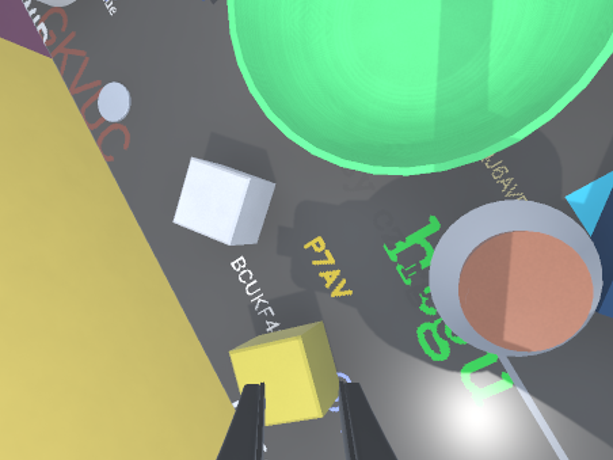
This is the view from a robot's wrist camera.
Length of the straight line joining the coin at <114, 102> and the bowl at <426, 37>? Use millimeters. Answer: 175 mm
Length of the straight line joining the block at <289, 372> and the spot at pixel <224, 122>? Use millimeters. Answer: 135 mm
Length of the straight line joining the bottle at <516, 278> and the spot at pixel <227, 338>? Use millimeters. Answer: 174 mm
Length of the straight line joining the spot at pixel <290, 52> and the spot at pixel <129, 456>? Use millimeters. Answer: 544 mm
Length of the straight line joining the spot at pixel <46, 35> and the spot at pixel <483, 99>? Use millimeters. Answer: 259 mm
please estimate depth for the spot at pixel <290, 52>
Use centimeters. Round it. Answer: 22 cm
